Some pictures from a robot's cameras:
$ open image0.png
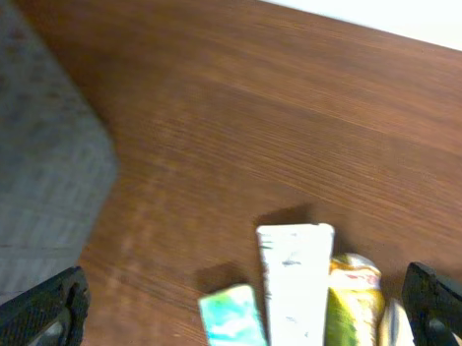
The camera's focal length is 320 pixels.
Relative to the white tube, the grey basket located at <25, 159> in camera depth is closer.
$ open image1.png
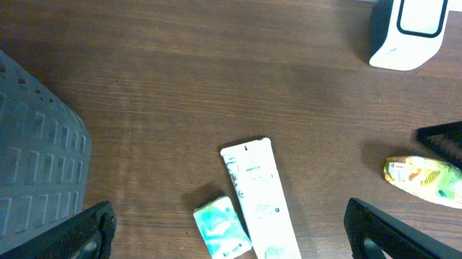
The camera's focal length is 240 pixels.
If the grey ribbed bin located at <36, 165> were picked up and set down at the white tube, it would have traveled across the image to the right.
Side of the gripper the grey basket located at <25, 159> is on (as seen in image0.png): left
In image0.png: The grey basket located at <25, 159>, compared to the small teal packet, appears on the left side in the image.
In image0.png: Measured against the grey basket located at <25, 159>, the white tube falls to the right in the image.
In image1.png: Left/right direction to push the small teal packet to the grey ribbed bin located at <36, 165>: left.
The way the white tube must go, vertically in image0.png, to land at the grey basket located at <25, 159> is up.
